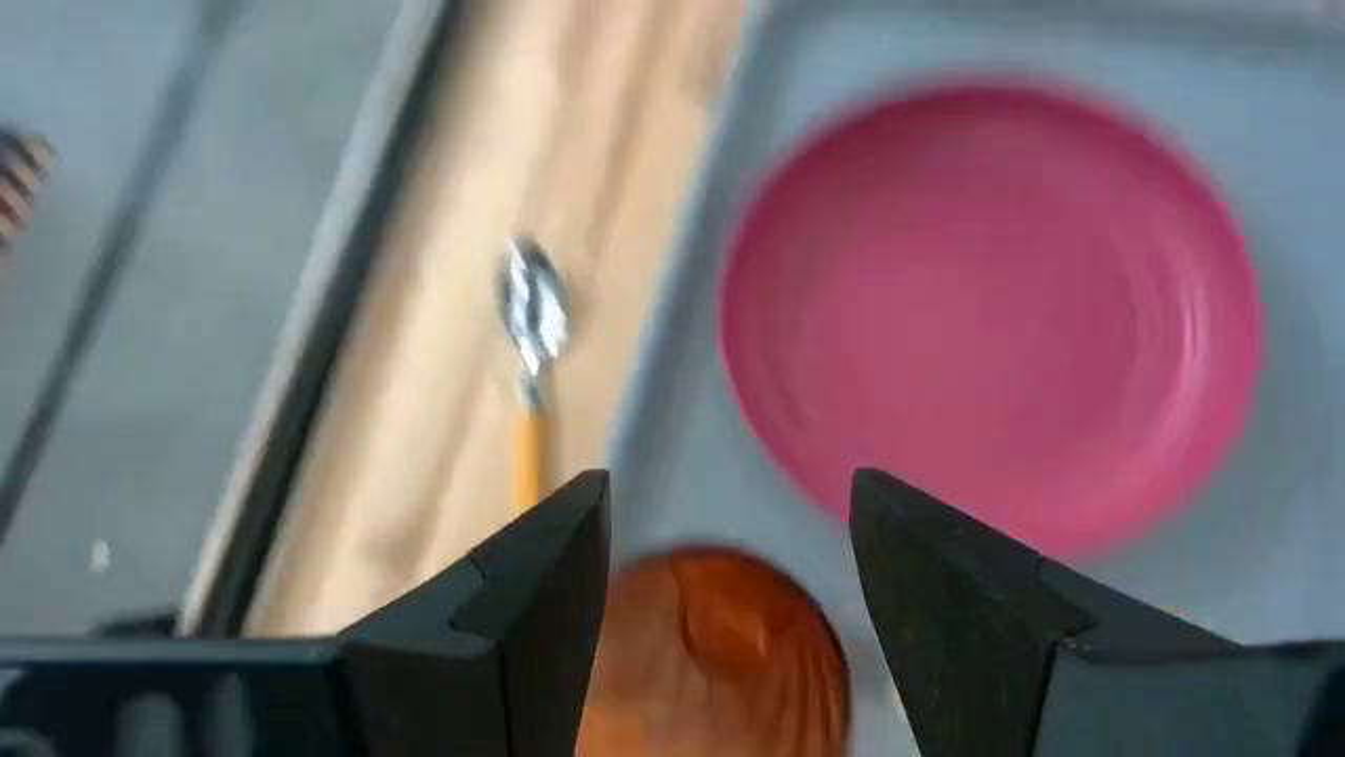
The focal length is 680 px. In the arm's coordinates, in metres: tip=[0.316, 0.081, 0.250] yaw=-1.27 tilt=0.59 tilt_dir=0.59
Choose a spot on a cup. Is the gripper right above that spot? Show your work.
Cup: at (715, 633)
Spot straight below the gripper: (792, 525)
Offset right in the picture ≈ -0.041 m
Offset up in the picture ≈ -0.055 m
Picture right, in the arm's axes = (cos(yaw), sin(yaw)) = (cos(-1.27), sin(-1.27)) = (0.296, -0.955)
Picture up, in the arm's axes = (-sin(yaw), cos(yaw)) = (0.955, 0.296)
Move = offset right × picture right + offset up × picture up = -0.041 × (0.296, -0.955) + (-0.055) × (0.955, 0.296) = (-0.065, 0.023) m
Target = tip + move = (0.316, 0.081) + (-0.065, 0.023) = (0.251, 0.104) m
Length of the move = √((-0.065)² + 0.023²) = 0.069 m
Lined up (within 0.02 m)? 0.069 ≥ 0.02, so no
